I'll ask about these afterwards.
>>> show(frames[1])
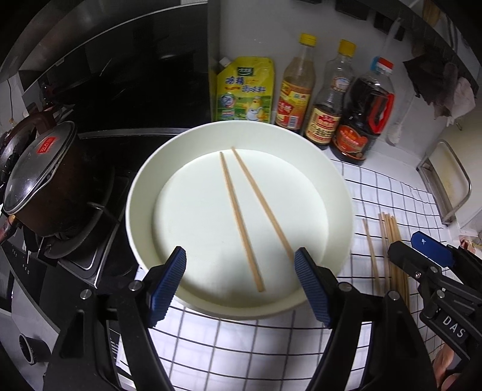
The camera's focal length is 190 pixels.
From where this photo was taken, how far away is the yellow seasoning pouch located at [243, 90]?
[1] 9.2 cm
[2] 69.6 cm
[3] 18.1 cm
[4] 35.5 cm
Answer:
4
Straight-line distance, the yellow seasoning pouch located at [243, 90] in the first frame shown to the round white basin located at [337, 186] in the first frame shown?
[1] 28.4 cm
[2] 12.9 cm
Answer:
1
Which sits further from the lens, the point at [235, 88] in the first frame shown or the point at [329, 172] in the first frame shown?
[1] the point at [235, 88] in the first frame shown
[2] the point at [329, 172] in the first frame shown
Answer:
1
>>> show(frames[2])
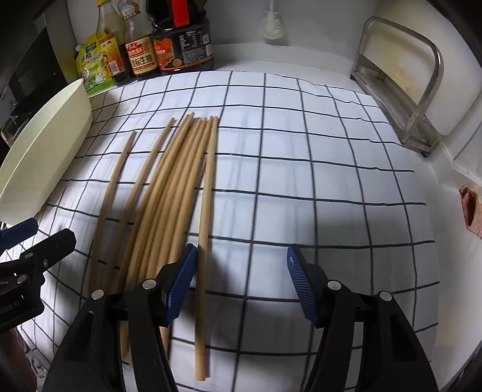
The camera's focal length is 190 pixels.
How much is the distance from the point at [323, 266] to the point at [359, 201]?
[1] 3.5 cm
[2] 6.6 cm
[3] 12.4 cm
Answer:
2
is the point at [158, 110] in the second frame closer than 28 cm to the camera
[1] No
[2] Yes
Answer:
2
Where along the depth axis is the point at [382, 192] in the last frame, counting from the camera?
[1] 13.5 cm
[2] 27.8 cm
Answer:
1
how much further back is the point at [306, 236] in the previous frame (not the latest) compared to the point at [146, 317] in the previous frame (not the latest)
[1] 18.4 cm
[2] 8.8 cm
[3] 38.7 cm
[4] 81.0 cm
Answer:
1
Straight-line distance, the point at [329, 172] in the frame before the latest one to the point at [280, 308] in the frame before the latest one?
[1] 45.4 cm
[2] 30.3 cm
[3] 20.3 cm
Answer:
3
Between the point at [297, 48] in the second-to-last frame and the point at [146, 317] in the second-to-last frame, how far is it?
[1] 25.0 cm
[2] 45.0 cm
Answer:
2
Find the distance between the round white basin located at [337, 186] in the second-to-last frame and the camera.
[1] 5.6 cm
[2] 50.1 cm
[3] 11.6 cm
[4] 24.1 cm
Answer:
4
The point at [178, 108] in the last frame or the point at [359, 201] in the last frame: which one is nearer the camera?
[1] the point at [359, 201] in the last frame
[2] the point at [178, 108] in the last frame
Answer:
1
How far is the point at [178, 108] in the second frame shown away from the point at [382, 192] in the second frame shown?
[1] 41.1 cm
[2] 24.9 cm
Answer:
2
